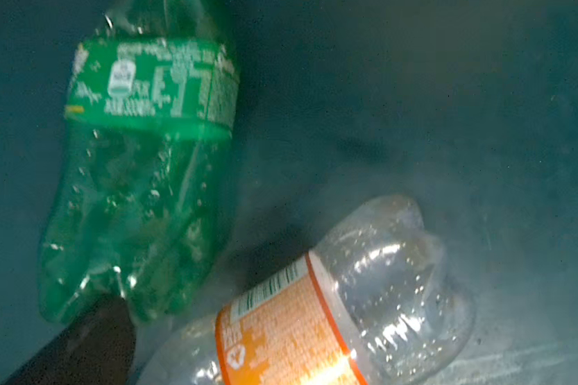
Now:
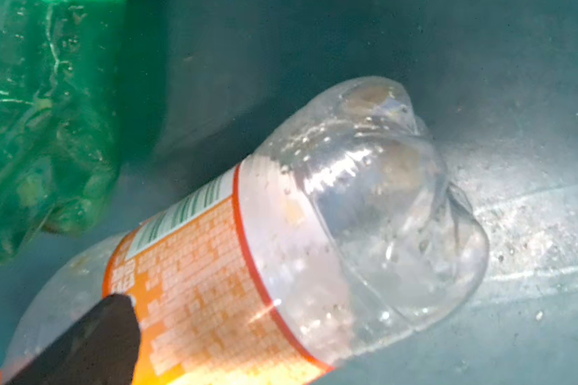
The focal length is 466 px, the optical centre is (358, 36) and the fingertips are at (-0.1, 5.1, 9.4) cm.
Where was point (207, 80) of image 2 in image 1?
[267, 199]
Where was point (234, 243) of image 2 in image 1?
[316, 303]
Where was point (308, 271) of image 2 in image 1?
[365, 320]
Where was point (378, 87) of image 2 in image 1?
[399, 200]
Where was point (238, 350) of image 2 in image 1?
[320, 379]
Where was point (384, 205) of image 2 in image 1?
[410, 279]
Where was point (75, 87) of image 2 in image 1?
[204, 198]
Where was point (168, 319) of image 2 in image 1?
[271, 358]
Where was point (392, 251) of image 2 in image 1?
[415, 310]
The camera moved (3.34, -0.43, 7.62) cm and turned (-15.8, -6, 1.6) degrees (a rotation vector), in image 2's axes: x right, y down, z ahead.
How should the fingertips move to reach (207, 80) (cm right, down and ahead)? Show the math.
Same point in image 1: (267, 199)
Lens distortion: small
Without the rotation = (267, 199) rotated by (15.8, 6, -1.6) degrees = (323, 65)
Shift in x = 323 - 207 = 116 px
Pixels from centre = 323 - 358 = -35 px
Depth = (focal length * move right - pixels from centre * move ahead) / shift = (466 * 3.34 - (-35) * 7.62) / 116 = (1556.44 - (-266.7)) / 116 = 1823.14 / 116 = 15.7 cm
Right of the camera ~ -5.1 cm
Down from the camera ~ 1.3 cm
Offset = (right, down, depth) - fingertips = (-5.1, 1.3, 15.7) - (-0.1, 5.1, 9.4) = (-5.0, -3.8, 6.3) cm
Between the fingers? no
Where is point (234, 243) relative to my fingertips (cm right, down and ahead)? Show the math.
Same point in image 1: (316, 303)
Lens distortion: small
Without the rotation = (316, 303) rotated by (15.8, 6, -1.6) degrees = (372, 152)
Shift in x = 372 - 234 = 138 px
Pixels from centre = 372 - 358 = 14 px
Depth = (focal length * move right - pixels from centre * move ahead) / shift = (466 * 3.34 - 14 * 7.62) / 138 = (1556.44 - 106.68) / 138 = 1449.76 / 138 = 10.5 cm
Right of the camera ~ -2.8 cm
Down from the camera ~ 4.3 cm
Offset = (right, down, depth) - fingertips = (-2.8, 4.3, 10.5) - (-0.1, 5.1, 9.4) = (-2.7, -0.8, 1.1) cm
Between the fingers? maybe
